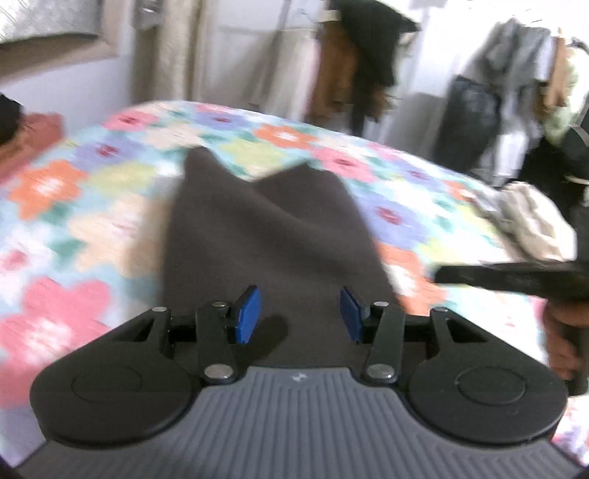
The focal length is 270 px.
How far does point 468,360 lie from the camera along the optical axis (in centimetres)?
5.8

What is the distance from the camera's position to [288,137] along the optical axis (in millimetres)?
730

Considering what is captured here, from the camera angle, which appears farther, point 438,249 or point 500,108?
point 500,108

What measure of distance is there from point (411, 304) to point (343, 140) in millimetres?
633

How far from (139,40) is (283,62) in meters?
0.775

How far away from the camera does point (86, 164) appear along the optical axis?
0.411 m

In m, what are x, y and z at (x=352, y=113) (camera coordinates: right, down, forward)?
(0.238, -0.513, 1.109)

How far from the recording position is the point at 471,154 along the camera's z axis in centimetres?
113.1

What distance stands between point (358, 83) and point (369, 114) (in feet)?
0.475

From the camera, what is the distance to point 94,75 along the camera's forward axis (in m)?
0.782

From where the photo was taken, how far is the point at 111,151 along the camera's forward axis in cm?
47.0

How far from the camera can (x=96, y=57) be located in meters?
0.738

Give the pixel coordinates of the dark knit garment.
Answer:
(272, 236)

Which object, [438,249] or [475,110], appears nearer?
[438,249]

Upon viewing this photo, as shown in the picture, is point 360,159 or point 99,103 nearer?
point 360,159

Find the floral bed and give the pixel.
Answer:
(74, 206)

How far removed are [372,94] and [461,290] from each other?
951 mm

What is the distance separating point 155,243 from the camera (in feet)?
1.025

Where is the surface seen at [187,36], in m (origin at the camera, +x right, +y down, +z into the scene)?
(-0.497, -0.879, 0.940)
